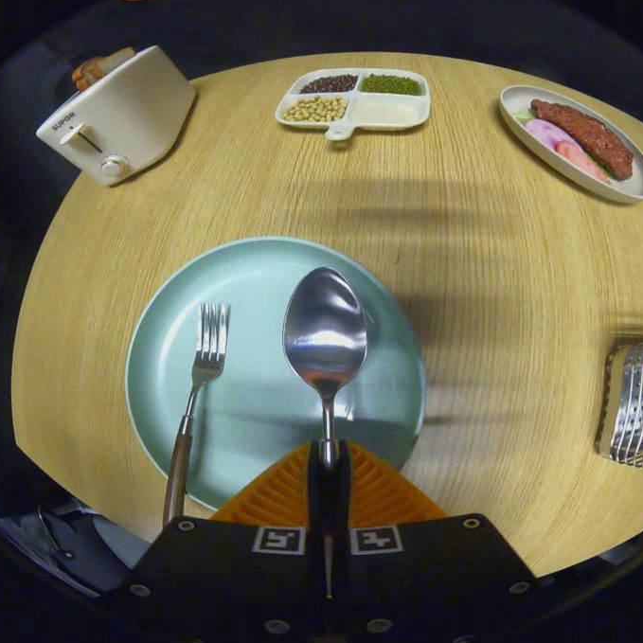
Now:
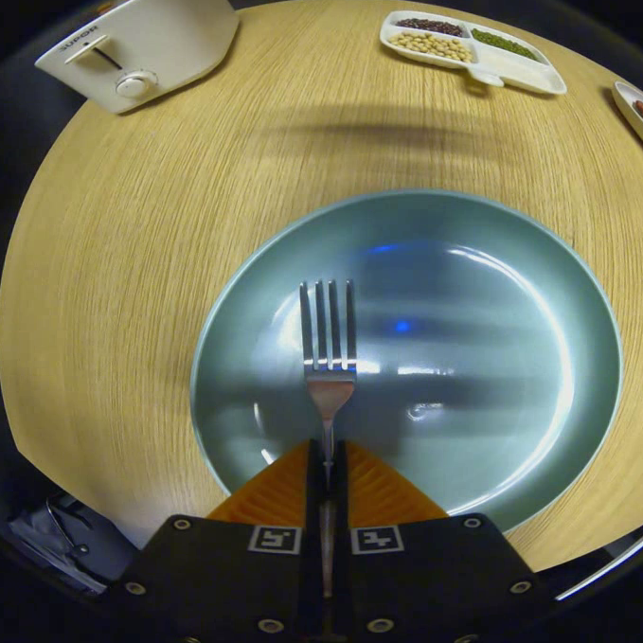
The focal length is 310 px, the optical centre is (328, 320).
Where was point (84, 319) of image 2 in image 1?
[81, 333]
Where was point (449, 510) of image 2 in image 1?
hidden
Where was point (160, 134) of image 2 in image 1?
[132, 208]
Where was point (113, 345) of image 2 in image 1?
[97, 349]
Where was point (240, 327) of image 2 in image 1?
[158, 329]
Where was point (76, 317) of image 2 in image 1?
[75, 332]
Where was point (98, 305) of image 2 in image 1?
[90, 323]
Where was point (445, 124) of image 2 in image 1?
[304, 185]
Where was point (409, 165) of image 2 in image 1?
[271, 222]
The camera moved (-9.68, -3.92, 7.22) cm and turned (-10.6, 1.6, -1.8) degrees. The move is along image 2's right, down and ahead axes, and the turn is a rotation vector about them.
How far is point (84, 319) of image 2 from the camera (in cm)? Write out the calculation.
Same point in image 1: (81, 333)
Lens distortion: too large to triangulate
Estimated depth ≈ 17.7 cm
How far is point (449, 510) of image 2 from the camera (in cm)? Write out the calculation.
Same point in image 1: hidden, so can't triangulate
Estimated depth ≈ 13.4 cm
